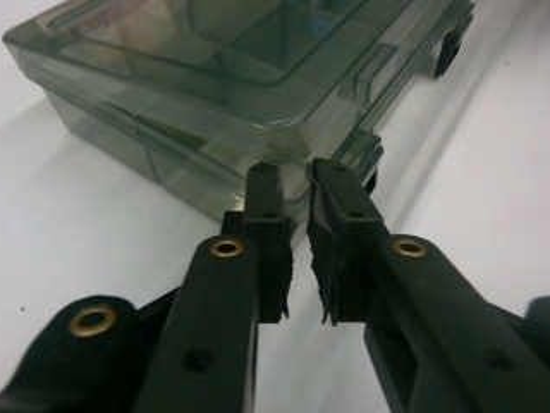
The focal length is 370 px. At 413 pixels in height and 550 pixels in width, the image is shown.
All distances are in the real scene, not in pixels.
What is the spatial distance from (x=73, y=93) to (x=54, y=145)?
0.155 ft

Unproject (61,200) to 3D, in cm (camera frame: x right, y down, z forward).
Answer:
(-8.9, -0.3, 15.3)

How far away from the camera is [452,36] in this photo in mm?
189

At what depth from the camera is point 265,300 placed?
0.077 metres

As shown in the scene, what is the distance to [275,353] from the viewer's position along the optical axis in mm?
121

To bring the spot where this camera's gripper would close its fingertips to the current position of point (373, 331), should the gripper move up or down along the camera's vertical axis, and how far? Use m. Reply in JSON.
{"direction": "down", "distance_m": 0.019}

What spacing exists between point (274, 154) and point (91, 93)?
7.8 centimetres

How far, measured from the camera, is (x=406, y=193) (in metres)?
0.161

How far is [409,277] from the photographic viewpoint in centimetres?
6.3

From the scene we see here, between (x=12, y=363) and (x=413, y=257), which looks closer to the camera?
(x=413, y=257)

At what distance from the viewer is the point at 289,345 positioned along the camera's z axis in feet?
0.402

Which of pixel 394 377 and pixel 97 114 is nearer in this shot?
pixel 394 377

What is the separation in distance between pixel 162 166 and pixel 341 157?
0.070m

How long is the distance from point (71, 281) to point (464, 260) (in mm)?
147

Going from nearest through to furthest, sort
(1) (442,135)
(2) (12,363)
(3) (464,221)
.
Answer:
1. (2) (12,363)
2. (3) (464,221)
3. (1) (442,135)

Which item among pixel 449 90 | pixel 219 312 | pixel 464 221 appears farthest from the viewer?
pixel 449 90

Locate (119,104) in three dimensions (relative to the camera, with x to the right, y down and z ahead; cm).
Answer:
(-5.4, -3.6, 12.8)

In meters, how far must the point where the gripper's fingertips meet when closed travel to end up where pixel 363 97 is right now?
0.046

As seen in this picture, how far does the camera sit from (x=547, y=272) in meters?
0.141

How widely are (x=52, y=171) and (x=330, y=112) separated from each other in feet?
0.419

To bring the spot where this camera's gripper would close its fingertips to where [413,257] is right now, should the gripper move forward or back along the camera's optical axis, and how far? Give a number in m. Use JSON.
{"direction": "back", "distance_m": 0.044}

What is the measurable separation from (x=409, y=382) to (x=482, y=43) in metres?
0.239

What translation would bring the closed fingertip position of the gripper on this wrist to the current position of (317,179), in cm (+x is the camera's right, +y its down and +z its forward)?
(0.2, -1.3, -1.8)

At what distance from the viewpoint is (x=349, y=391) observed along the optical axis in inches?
4.53

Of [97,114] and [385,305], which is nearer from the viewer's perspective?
[385,305]

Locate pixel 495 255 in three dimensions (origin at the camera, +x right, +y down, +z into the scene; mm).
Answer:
(86, 19, 145)

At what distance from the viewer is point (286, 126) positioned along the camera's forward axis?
0.093 metres
